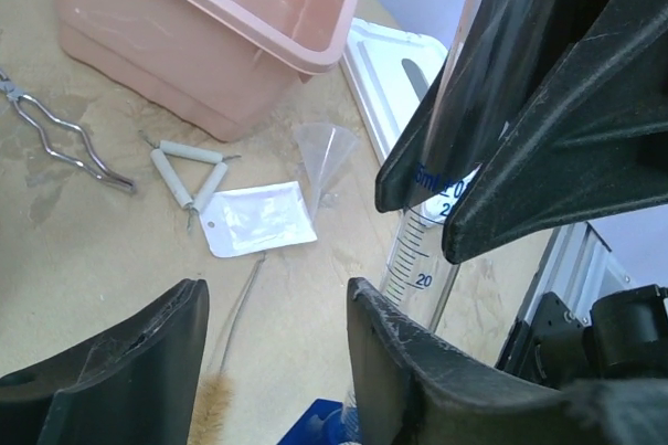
Q1. The gripper won't move. Which way, right or left in this image, does the pink plastic tub at (210, 51) have to travel to get in line with it?
A1. right

Q2. Determine whether a 11 cm forward translation of the gripper moves the fingertips beyond the point level with the pink plastic tub at (210, 51). Answer yes or no.
A2. No

